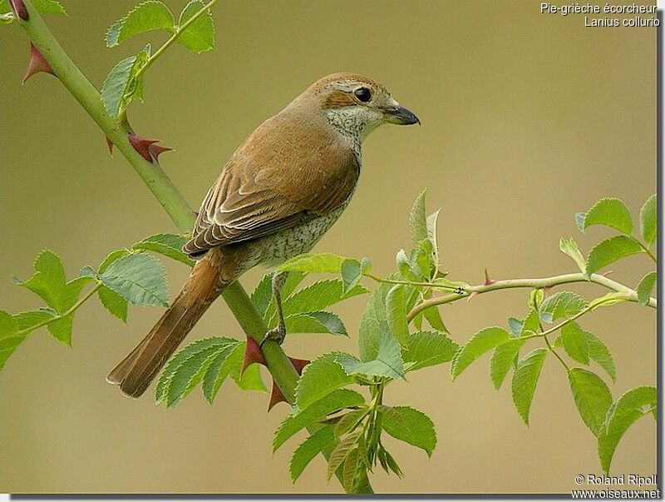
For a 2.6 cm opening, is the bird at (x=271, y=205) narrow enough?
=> nope
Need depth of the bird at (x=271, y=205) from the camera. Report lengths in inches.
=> 22.0 in
